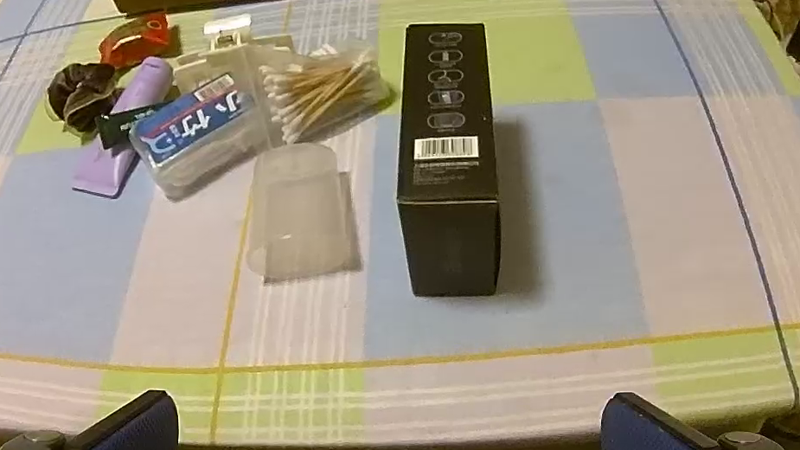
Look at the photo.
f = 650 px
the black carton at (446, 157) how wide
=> 1.7 inches
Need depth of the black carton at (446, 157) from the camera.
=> 11.2 inches
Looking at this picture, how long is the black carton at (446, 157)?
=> 5.7 inches
